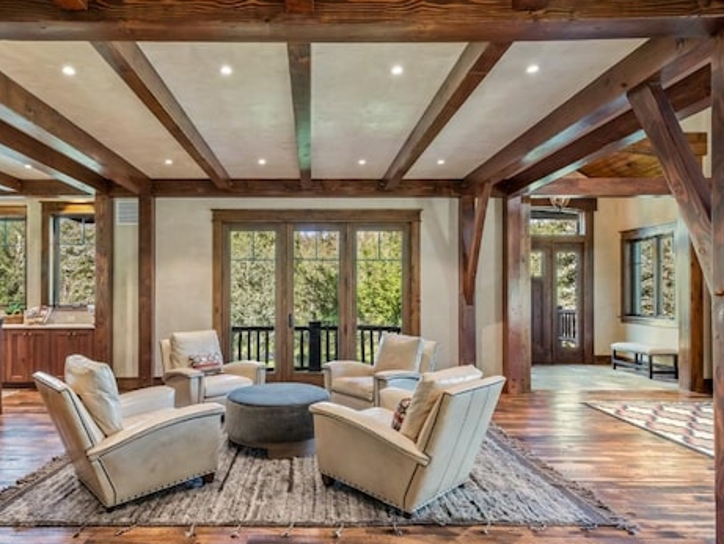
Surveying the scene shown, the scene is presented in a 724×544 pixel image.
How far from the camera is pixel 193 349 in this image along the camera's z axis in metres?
5.35

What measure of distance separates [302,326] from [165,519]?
4.22 metres

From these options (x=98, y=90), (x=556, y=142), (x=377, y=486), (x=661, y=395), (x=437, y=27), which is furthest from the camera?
(x=661, y=395)

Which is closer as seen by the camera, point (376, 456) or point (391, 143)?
point (376, 456)

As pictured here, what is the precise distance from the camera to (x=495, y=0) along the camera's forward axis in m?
2.51

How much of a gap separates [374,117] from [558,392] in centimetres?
460

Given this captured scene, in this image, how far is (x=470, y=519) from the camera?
2.93 m

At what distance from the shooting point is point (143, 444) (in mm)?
2810

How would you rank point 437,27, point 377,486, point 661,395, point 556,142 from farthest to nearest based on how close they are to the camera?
point 661,395
point 556,142
point 377,486
point 437,27

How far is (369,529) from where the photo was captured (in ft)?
9.07

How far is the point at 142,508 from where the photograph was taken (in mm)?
2850

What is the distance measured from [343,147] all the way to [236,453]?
3242mm

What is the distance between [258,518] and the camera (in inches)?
110

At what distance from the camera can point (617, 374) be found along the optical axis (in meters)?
8.50

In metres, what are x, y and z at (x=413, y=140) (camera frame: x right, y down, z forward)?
(0.48, -1.26, 4.90)

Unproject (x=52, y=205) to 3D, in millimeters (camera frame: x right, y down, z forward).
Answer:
(-4731, -1022, 7132)

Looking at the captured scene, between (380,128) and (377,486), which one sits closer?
(377,486)

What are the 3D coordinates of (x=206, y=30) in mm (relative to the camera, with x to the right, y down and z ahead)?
(-776, -1192, 2416)

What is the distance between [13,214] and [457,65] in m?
7.15

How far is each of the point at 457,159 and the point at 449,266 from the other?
1.71 m

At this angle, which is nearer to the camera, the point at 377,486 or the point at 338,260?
the point at 377,486

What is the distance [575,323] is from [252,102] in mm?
8066

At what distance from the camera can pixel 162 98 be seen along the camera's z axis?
11.6 feet
